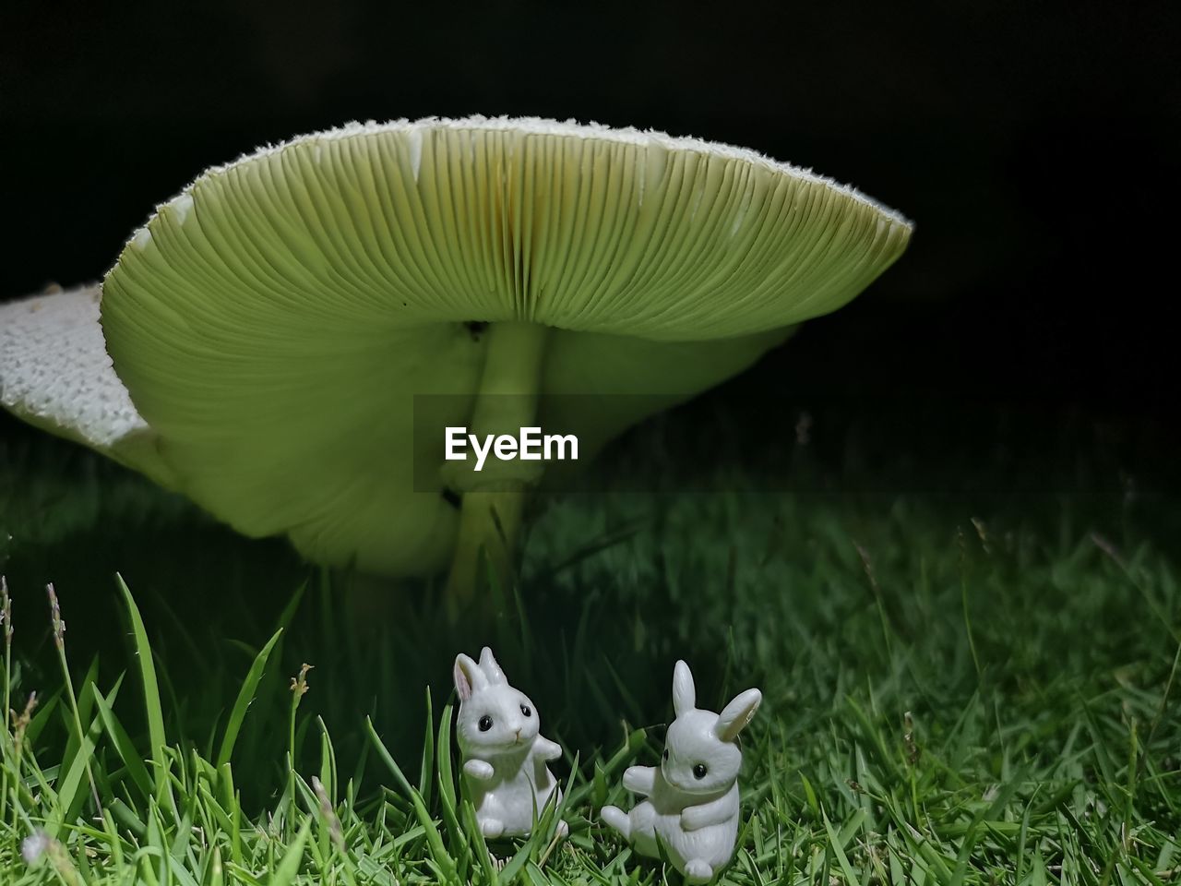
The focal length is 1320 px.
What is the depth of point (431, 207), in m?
0.209
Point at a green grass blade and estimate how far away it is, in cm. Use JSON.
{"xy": [148, 688], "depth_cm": 22.9}
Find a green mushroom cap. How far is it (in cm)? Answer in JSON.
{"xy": [401, 294], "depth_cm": 24.3}
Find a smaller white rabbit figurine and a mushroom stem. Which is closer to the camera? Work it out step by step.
Smaller white rabbit figurine: at (502, 750), depth: about 21.9 cm
Mushroom stem: at (498, 477), depth: about 27.8 cm
Comparison: 21.9 < 27.8
Closer: smaller white rabbit figurine
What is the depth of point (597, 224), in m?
0.213
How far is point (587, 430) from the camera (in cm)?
34.0
